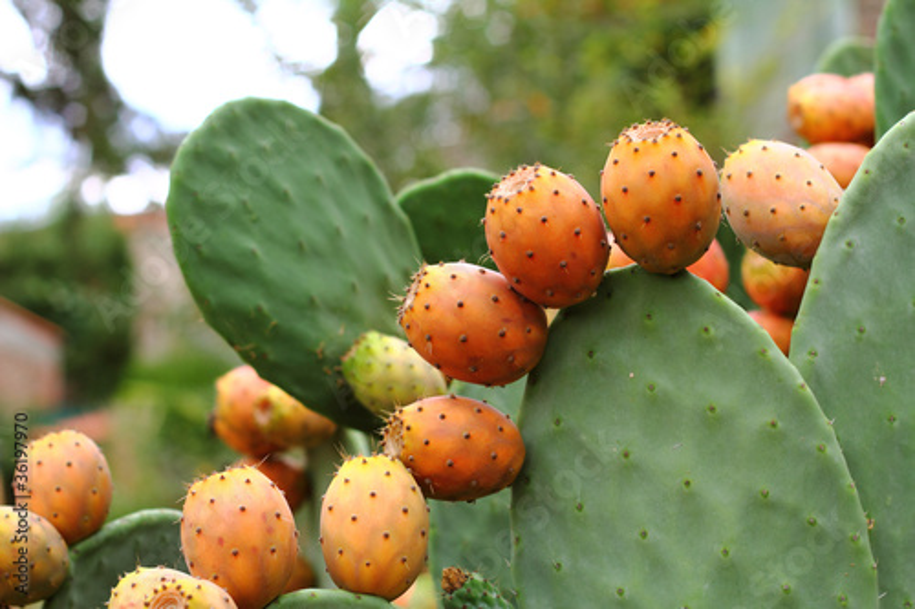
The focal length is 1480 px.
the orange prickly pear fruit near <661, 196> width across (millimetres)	52
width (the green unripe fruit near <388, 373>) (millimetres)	43
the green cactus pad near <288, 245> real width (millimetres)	125
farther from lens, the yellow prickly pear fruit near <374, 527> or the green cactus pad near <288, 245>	green cactus pad
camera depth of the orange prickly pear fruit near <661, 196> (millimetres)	661
